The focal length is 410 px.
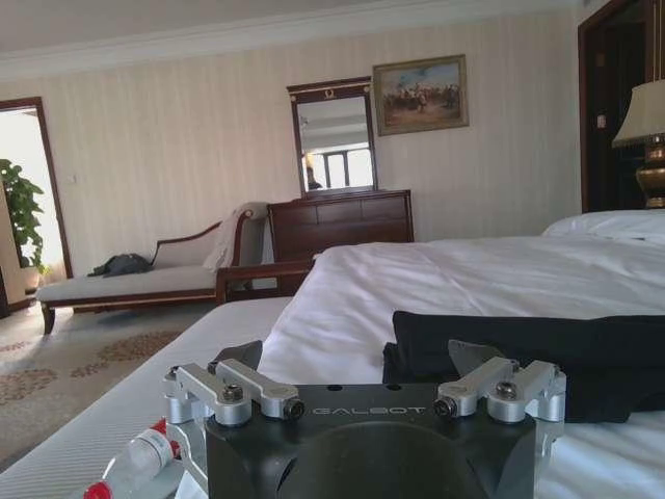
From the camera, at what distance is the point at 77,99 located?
12.481ft

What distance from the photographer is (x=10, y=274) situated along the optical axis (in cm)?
438.0

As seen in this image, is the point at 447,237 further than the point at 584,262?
Yes

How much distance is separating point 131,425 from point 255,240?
2643mm

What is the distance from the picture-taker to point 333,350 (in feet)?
1.92

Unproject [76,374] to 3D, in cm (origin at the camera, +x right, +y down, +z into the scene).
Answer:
(-150.6, 69.7, 235.9)

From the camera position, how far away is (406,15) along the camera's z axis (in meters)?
3.55

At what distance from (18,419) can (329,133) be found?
9.691ft

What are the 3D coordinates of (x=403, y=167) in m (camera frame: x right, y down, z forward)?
(0.622, -0.792, 3.726)

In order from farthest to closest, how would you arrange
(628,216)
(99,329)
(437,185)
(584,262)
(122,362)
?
(437,185), (99,329), (122,362), (628,216), (584,262)

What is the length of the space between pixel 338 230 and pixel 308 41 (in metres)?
1.75

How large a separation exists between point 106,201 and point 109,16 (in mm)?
1595

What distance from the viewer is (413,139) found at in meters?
3.69

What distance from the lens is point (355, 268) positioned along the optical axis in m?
1.33

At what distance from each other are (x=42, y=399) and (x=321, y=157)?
2.69 meters

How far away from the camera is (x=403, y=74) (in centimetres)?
360.8

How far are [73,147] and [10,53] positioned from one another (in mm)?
994

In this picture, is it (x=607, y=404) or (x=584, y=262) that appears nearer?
(x=607, y=404)

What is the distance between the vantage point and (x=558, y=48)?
3518mm

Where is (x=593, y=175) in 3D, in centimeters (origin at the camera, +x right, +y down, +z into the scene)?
(221.5, -68.5, 348.6)

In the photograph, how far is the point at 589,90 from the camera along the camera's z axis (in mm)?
3416

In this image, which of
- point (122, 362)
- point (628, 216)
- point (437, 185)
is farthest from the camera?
point (437, 185)

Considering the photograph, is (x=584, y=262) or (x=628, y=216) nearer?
(x=584, y=262)
